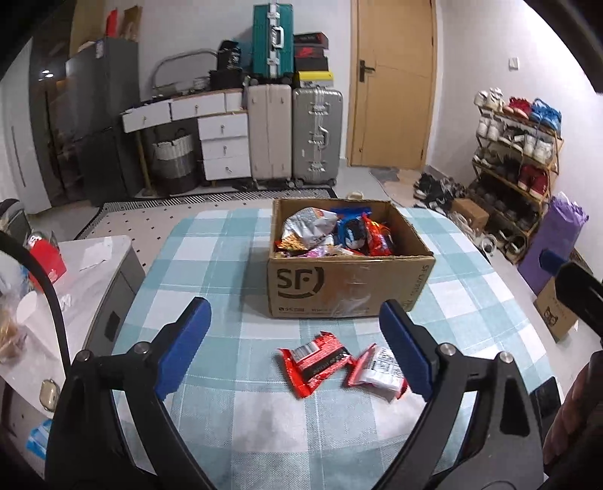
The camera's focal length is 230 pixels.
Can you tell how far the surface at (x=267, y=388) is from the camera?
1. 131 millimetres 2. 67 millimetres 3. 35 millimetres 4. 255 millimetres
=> 4
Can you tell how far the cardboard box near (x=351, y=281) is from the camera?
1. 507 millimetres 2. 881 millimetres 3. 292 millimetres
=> 3
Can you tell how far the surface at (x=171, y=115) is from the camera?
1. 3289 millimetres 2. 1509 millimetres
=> 2
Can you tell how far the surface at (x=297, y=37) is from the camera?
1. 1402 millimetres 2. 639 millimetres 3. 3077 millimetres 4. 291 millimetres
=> 1
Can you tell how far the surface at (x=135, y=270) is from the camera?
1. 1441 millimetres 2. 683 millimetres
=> 2
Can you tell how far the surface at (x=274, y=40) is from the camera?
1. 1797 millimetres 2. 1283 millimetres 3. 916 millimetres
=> 2
